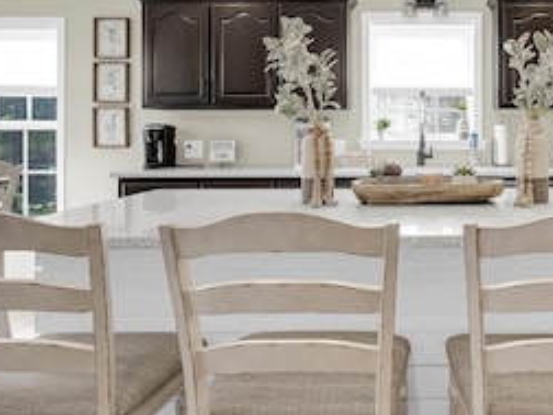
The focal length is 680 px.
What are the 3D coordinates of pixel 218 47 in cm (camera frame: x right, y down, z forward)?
(-40, -117, 507)

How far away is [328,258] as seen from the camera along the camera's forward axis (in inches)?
79.0

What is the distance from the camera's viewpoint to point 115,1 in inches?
219

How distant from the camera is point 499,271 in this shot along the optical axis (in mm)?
1856

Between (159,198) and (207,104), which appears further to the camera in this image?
(207,104)

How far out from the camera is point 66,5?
18.5 ft

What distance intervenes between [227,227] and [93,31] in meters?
4.68

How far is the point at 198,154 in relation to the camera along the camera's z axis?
218 inches

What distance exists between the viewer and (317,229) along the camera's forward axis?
1.27 m

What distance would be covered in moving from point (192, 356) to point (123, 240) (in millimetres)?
511

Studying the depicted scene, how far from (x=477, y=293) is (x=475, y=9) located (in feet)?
13.7

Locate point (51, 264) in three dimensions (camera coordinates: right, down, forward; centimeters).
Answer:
(-63, 15, 222)

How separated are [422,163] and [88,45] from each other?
2750 millimetres

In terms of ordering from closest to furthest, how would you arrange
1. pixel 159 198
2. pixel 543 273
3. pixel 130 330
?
pixel 543 273 < pixel 130 330 < pixel 159 198

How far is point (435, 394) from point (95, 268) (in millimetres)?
1067

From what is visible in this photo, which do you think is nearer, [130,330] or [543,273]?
[543,273]

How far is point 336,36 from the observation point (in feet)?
16.0

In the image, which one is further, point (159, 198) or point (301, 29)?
point (159, 198)

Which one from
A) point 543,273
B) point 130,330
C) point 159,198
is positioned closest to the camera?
point 543,273

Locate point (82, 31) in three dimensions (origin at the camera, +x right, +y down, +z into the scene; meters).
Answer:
(-1.45, -1.38, 5.62)

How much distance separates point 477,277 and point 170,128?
4.31 metres

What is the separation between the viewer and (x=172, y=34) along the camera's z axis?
5.15m

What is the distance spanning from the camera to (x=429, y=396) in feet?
6.61
